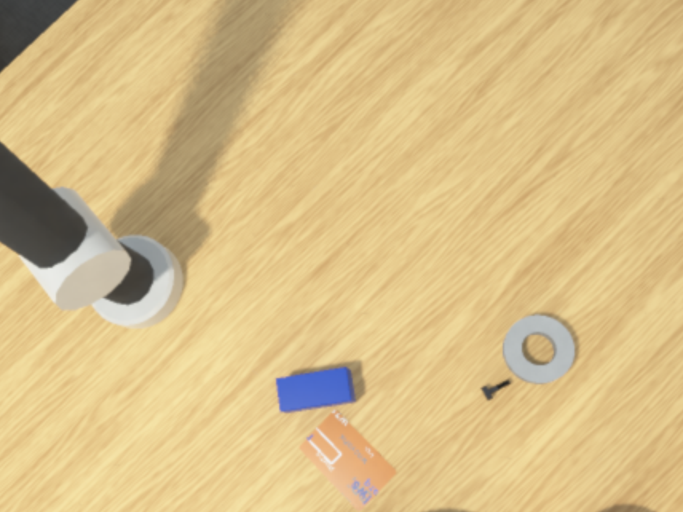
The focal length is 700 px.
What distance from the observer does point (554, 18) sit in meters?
0.775

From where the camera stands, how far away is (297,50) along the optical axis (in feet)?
2.660

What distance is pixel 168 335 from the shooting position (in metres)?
0.746

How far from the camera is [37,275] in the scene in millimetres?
585

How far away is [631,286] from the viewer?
2.277ft

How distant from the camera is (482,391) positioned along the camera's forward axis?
26.69 inches

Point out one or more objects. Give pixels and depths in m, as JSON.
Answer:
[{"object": "box", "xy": [315, 389], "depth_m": 0.672}, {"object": "card", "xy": [347, 460], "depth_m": 0.689}]

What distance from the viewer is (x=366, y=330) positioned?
28.29 inches

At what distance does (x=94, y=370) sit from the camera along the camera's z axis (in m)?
0.748
